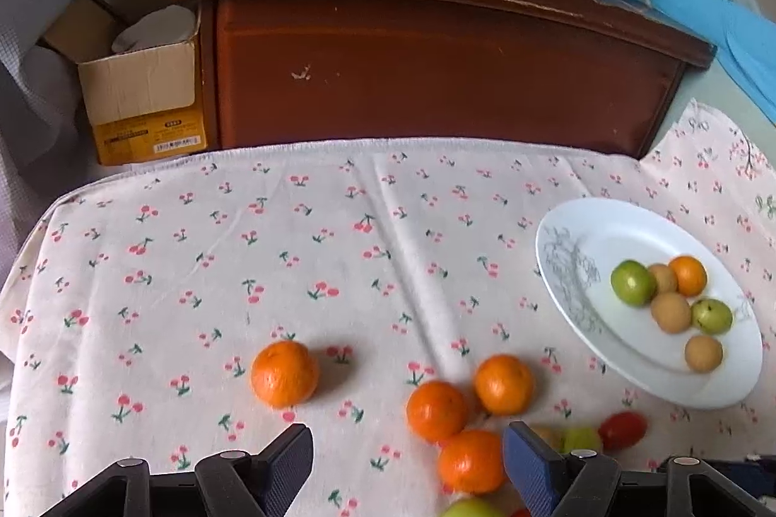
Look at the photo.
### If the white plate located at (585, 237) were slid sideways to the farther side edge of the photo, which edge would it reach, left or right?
left

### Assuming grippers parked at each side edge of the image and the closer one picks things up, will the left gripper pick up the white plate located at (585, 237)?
no

